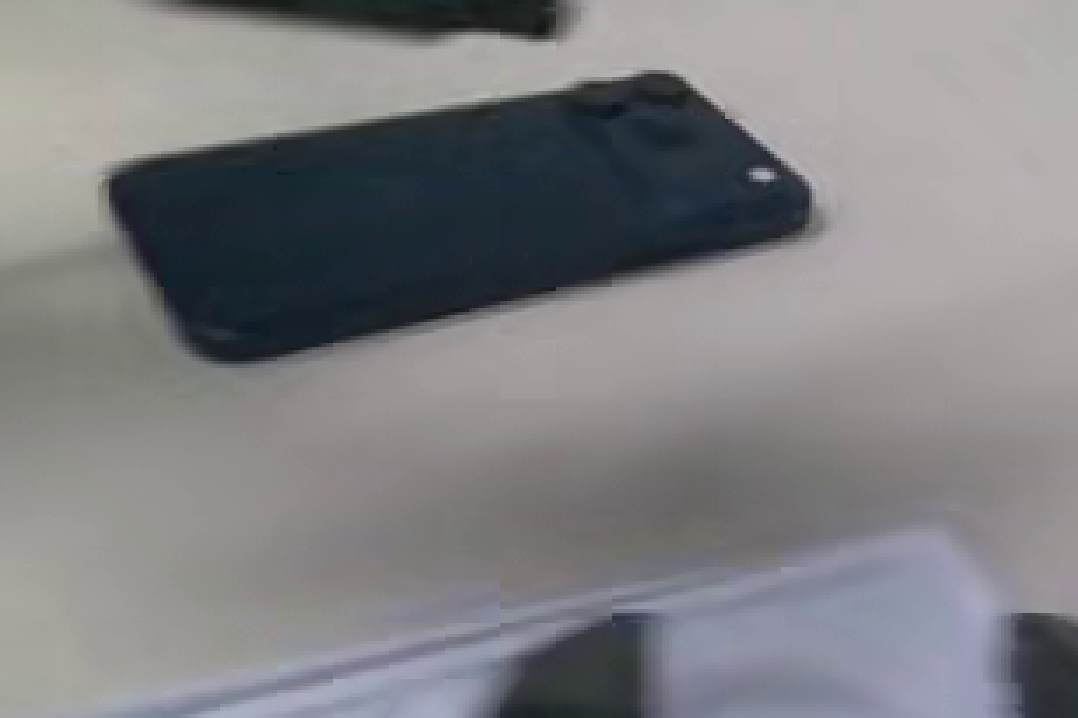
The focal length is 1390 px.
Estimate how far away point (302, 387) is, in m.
0.277
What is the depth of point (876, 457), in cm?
27.0
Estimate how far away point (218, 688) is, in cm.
20.8
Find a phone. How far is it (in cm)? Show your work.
Position in the image: (292, 243)
Edge pixels: (147, 269), (777, 158)
Apparent span = √((777 − 147)² + (269 − 158)²) = 640 px
True span ≈ 15.2 cm
Depth = focal length × true span ÷ apparent span = 1390 × 15.2 ÷ 640 = 33.0 cm
